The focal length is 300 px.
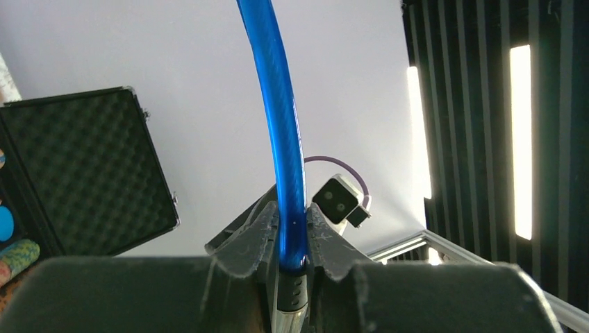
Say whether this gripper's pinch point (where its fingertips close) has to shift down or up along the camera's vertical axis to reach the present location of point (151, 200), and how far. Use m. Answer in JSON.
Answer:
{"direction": "down", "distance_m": 0.045}

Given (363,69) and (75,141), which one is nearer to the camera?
(75,141)

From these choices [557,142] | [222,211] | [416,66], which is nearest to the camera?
[222,211]

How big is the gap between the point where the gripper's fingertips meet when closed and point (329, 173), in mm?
731

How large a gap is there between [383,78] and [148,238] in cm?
72.9

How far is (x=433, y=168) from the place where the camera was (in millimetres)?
2869

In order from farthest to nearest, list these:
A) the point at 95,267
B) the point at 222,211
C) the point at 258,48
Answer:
the point at 222,211
the point at 258,48
the point at 95,267

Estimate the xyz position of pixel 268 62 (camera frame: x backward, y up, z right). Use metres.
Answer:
(-0.107, 0.039, -0.010)

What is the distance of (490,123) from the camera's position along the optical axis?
208.7 centimetres

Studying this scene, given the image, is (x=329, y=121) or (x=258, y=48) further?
(x=329, y=121)

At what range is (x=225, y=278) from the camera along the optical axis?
0.041 m

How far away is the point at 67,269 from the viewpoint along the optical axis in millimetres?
33

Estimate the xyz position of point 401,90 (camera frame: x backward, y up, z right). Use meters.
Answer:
(-0.883, 0.235, 0.312)

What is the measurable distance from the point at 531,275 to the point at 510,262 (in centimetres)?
16.6

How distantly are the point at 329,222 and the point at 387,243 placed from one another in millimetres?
738

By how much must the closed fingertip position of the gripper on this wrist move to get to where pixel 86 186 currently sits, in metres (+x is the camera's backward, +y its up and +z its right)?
(-0.389, -0.012, -0.379)

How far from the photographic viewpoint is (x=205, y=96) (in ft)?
2.445

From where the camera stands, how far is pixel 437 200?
9.737 ft

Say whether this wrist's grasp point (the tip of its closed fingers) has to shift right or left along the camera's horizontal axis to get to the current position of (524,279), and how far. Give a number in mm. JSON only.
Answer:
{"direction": "right", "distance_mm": 27}

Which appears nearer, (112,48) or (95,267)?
(95,267)

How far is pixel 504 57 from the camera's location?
5.982 feet

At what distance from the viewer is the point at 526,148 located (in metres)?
1.860

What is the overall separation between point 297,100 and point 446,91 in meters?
2.044

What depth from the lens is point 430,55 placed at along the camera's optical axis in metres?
2.413

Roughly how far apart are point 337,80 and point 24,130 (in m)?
0.677

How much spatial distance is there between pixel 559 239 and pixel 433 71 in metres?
1.494

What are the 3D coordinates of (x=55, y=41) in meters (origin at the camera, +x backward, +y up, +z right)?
(-0.639, 0.276, -0.519)
